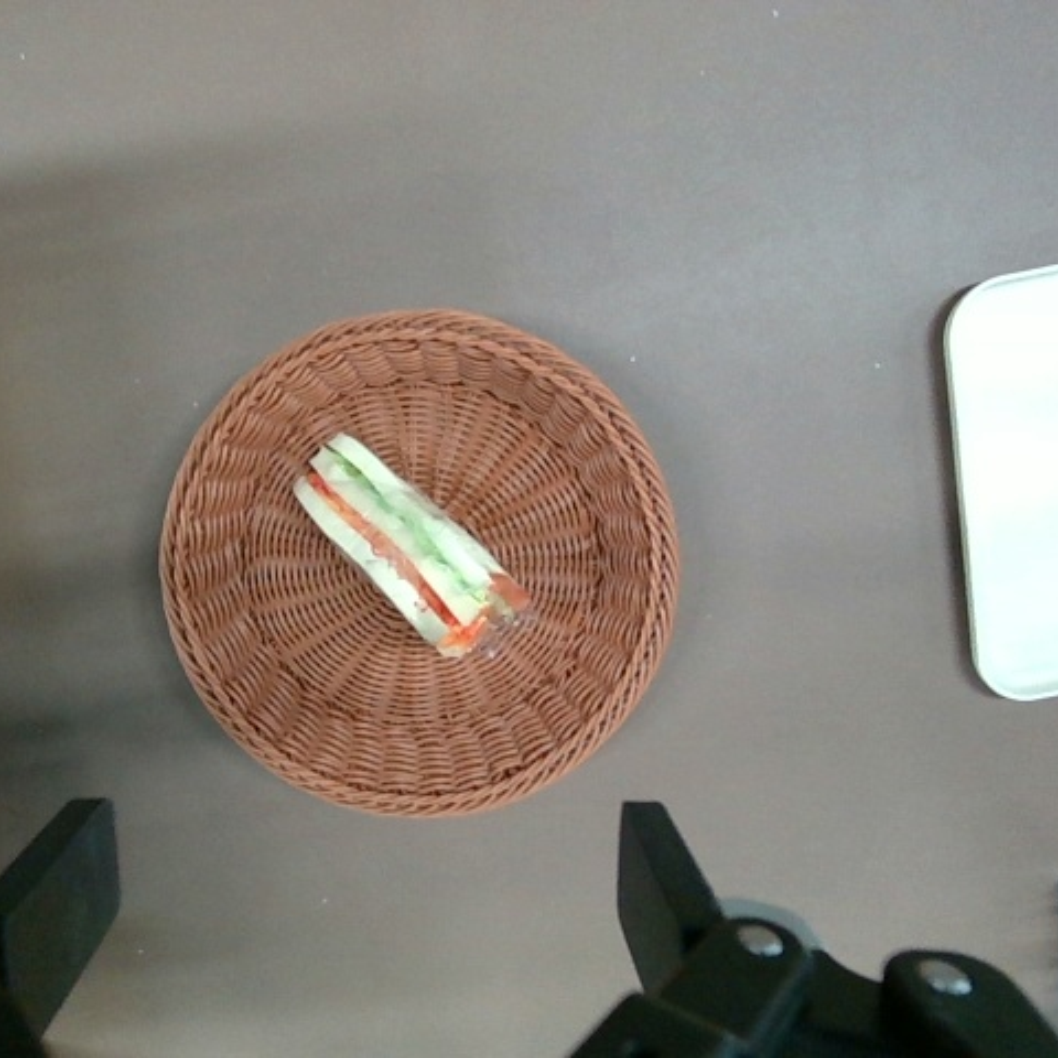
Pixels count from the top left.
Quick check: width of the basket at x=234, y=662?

It measures about 11.6 in.

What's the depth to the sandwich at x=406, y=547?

I'd estimate 18.0 in.

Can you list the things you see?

Sandwich, round wicker basket, white tray, black gripper fingers

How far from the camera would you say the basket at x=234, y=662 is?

That's 20.4 in.

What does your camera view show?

A wrapped sandwich lies in a round brown wicker basket on a grey surface, with part of a white tray at the right and my black gripper fingers at the bottom.

